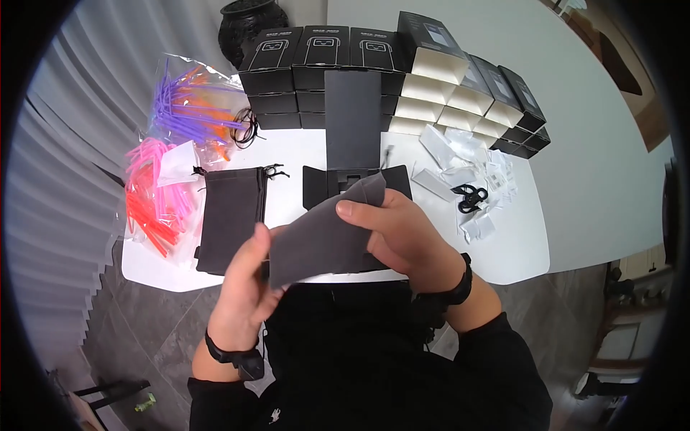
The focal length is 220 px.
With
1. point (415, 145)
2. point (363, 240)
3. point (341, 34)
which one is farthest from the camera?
point (415, 145)

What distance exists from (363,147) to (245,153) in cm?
26.7

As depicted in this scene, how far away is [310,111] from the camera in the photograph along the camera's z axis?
0.422 metres

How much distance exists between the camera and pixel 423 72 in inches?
12.59

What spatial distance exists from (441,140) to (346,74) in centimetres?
24.4

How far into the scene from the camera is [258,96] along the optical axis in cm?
36.9

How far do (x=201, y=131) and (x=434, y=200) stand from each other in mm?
537

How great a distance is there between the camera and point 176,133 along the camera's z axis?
1.264 feet

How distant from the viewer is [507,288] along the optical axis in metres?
1.103

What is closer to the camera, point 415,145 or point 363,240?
point 363,240

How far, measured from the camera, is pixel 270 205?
425mm

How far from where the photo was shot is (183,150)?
1.211ft

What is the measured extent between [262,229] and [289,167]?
0.289m

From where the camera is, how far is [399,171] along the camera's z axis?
37.3 centimetres

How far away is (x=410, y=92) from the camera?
38.1cm

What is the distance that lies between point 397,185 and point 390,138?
167mm

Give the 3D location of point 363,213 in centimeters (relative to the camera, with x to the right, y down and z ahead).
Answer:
(1.9, 0.0, 20.2)

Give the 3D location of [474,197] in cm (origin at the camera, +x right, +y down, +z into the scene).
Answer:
(30.0, -3.8, 43.9)

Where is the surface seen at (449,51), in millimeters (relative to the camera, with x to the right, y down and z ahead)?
(181, -277, 267)

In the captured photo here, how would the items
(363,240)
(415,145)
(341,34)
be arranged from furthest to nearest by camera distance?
(415,145) → (341,34) → (363,240)

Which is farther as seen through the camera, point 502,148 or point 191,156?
point 502,148

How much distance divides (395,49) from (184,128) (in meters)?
0.486
